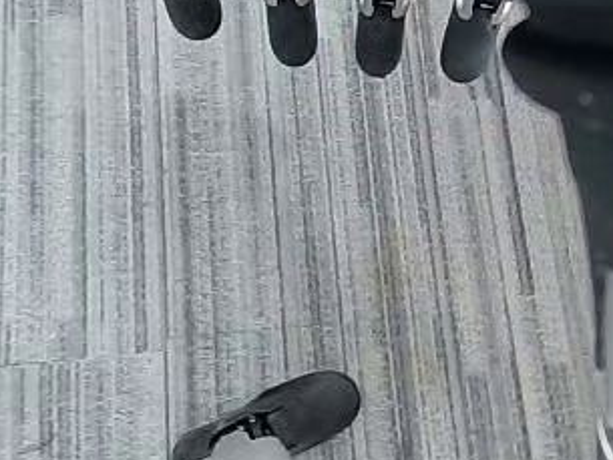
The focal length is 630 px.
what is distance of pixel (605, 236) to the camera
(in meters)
Approximately 0.075 m
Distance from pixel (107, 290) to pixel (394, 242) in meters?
Approximately 0.304 m
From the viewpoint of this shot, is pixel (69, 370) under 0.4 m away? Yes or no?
No
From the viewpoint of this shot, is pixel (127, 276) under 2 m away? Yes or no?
Yes
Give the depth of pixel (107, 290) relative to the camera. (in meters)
Approximately 0.632 m
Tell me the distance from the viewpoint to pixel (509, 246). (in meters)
Approximately 0.721 m
